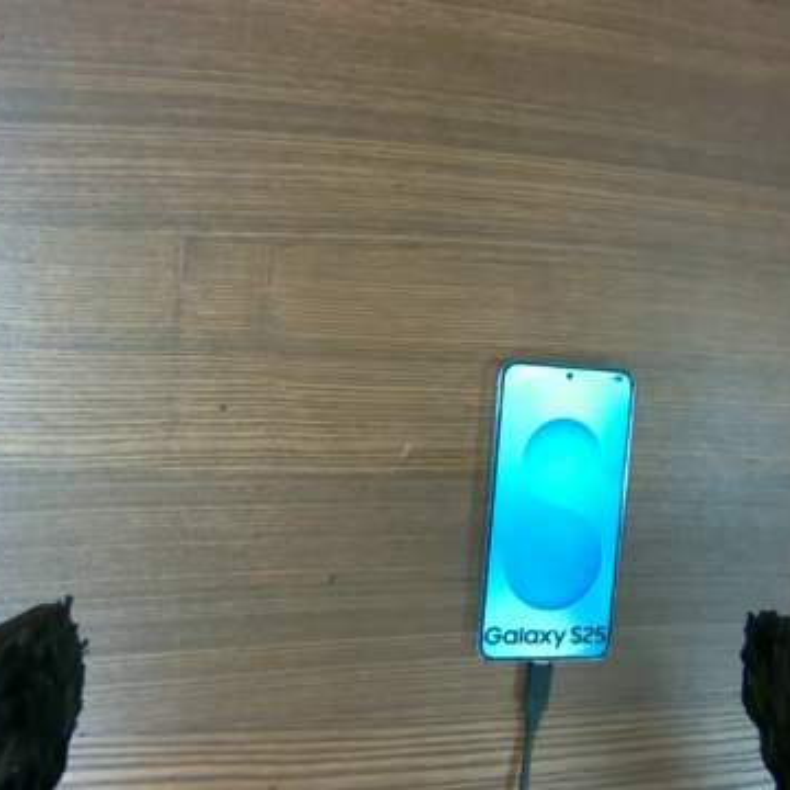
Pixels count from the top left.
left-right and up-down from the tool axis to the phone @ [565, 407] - right by 2.6 in, down by 3.3 in
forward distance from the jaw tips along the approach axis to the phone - 9.4 in
